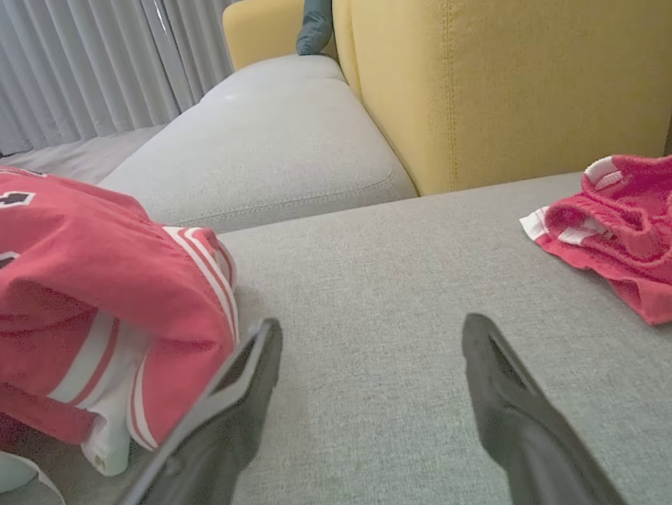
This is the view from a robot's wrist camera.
Measured in 3D, the distance from the yellow armchair at pixel column 512, row 48 to the garment at pixel column 17, row 295 is 51.3 cm.
The z-distance from the camera to the cushion at pixel column 316, row 11 is 227.8 cm.
Of the garment at pixel column 17, row 295 and the yellow armchair at pixel column 512, row 48, the camera is farther from the yellow armchair.
Of pixel column 253, row 30 and pixel column 254, row 354, nearest the camera position is pixel column 254, row 354.
Relative to the camera, pixel column 470, row 89 sits at a depth of 52.7 cm.
Pixel column 378, row 483 has a depth from the camera of 17.4 cm.
The distance from pixel column 239, row 97 to the cushion at pixel column 316, row 11 is 116.4 cm.
Between pixel column 208, row 251 and pixel column 239, row 97, the more distant from the lens is pixel column 239, row 97.
